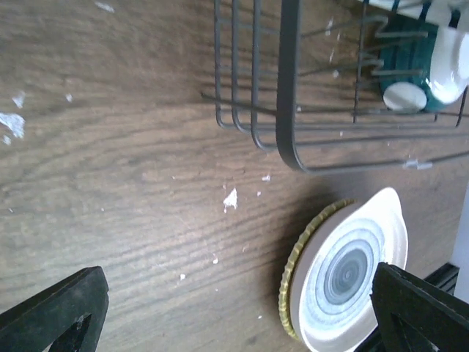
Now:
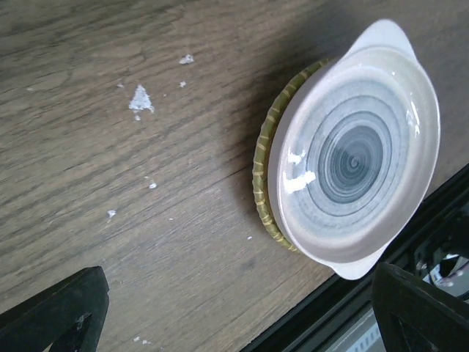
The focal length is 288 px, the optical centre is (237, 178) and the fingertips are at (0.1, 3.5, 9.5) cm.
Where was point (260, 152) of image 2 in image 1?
[295, 254]
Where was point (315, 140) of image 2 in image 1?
[329, 253]
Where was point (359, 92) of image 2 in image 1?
[362, 226]
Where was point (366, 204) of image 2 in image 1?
[348, 308]
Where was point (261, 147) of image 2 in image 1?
[296, 251]
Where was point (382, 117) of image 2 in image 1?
[371, 246]
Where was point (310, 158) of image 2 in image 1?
[323, 266]
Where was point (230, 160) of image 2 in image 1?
[267, 253]
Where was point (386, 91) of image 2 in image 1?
[378, 229]
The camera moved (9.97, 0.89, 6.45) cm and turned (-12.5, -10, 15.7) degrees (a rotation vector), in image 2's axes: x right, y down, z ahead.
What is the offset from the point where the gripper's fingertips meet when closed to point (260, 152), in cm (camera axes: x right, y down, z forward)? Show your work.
Match in image 1: (295, 254)
Lens distortion: small
Without the rotation = (295, 254) rotated by (12.5, 10, -15.7) degrees = (358, 167)
Disparity in x = 358 - 260 = 98 px
Pixels from centre = 358 - 237 = 121 px
Depth = (focal length * move right - pixels from centre * move ahead) / disparity = (288 * 9.97 - 121 * 6.45) / 98 = (2871.36 - 780.45) / 98 = 2090.91 / 98 = 21.3 cm
Right of the camera = (x - centre x) * depth / focal length = (260 - 237) * 21.3 / 288 = 1.7 cm
Down from the camera = (y - centre y) * depth / focal length = (152 - 178) * 21.3 / 288 = -1.9 cm
Offset = (right, down, depth) - fingertips = (1.7, -1.9, 21.3) - (0.1, 3.5, 9.5) = (1.6, -5.4, 11.8) cm
Would the fingertips close on that exact spot? no
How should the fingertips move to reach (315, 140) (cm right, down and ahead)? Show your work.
Match in image 1: (329, 253)
Lens distortion: small
Without the rotation = (329, 253) rotated by (12.5, 10, -15.7) degrees = (394, 156)
Disparity in x = 394 - 315 = 79 px
Pixels from centre = 394 - 237 = 157 px
Depth = (focal length * move right - pixels from centre * move ahead) / disparity = (288 * 9.97 - 157 * 6.45) / 79 = (2871.36 - 1012.65) / 79 = 1858.71 / 79 = 23.5 cm
Right of the camera = (x - centre x) * depth / focal length = (315 - 237) * 23.5 / 288 = 6.4 cm
Down from the camera = (y - centre y) * depth / focal length = (140 - 178) * 23.5 / 288 = -3.1 cm
Offset = (right, down, depth) - fingertips = (6.4, -3.1, 23.5) - (0.1, 3.5, 9.5) = (6.3, -6.6, 14.0) cm
Would the fingertips close on that exact spot? no
